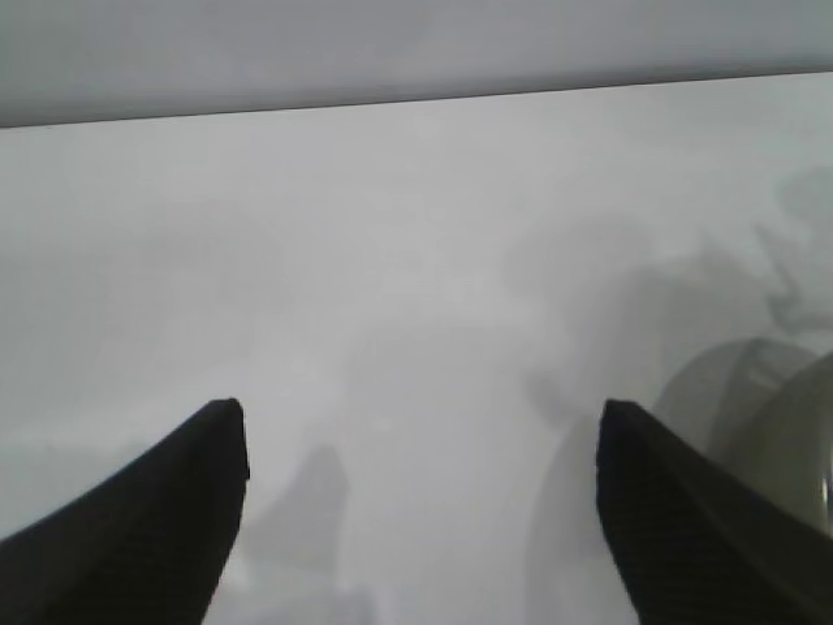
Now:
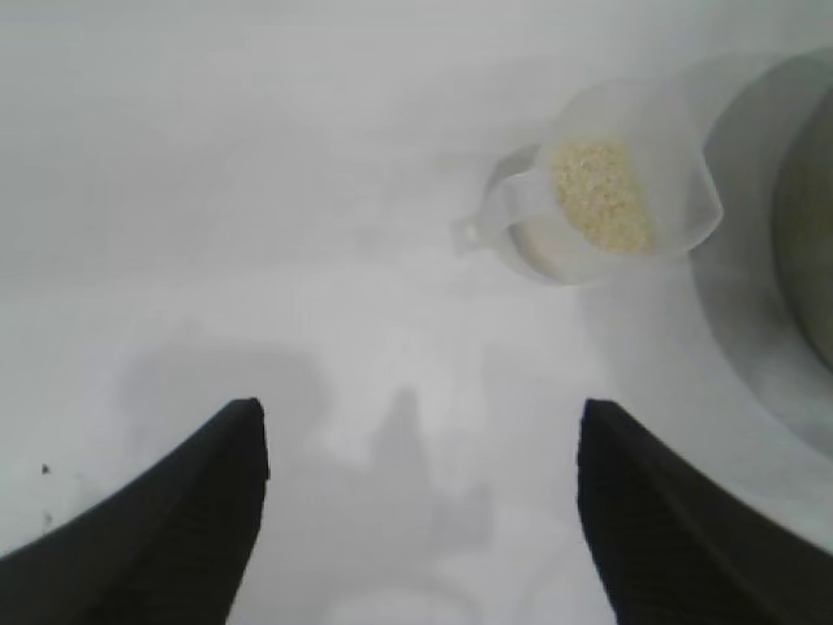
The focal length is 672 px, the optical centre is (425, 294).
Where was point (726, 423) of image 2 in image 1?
out of view
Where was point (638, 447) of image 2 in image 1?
on the gripper
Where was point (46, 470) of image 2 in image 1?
out of view
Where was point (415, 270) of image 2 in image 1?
out of view
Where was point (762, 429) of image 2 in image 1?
out of view
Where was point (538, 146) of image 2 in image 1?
out of view
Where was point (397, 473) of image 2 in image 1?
out of view
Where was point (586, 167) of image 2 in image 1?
out of view
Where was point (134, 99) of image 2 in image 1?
out of view
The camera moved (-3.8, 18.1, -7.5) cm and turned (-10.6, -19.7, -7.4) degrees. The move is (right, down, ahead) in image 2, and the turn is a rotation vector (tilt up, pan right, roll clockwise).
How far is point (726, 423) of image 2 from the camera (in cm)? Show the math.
In image 1: out of view, so can't triangulate
Depth by eye ≈ 31.3 cm
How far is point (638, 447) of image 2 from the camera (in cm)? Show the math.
In image 1: it moves with the camera, so can't triangulate
Depth by eye ≈ 10.0 cm
